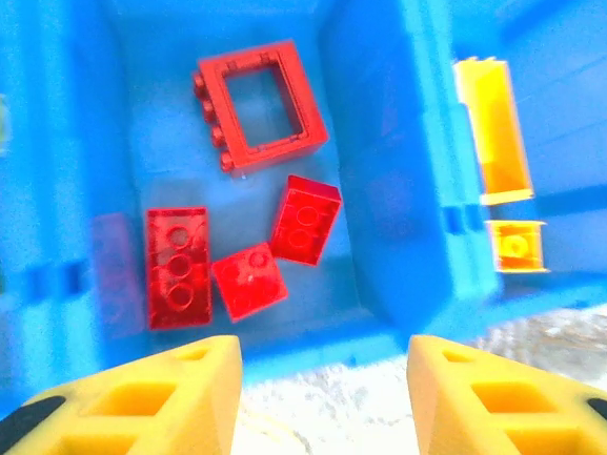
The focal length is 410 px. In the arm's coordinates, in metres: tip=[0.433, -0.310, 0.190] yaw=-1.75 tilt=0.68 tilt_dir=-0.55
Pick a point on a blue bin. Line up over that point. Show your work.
Blue bin: pixel (95, 39)
Where the gripper would land: (255, 315)
Gap right in the picture ≈ -0.079 m
Gap up in the picture ≈ 0.122 m
Picture right, in the arm's axes = (cos(yaw), sin(yaw)) = (cos(-1.75), sin(-1.75)) = (-0.178, -0.984)
Picture up, in the arm's axes = (-sin(yaw), cos(yaw)) = (0.984, -0.178)
Move = gap right × picture right + gap up × picture up = -0.079 × (-0.178, -0.984) + 0.122 × (0.984, -0.178) = (0.134, 0.056) m
New position = tip + move = (0.433, -0.310) + (0.134, 0.056) = (0.567, -0.254) m
Distance to move = √(0.134² + 0.056²) = 0.145 m
Lined up before moving (within 0.02 m)? 0.145 ≥ 0.02, so no
